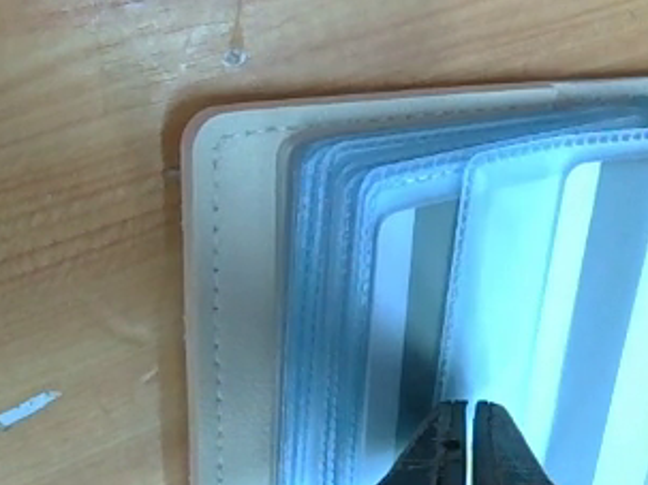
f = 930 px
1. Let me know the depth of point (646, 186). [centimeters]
14.5 cm
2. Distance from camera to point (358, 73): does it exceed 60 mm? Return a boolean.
True
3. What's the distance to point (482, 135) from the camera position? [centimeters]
13.7 cm
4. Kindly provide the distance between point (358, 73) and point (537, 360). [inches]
2.3 in
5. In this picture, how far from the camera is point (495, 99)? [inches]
5.5 in
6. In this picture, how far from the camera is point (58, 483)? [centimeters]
13.6 cm
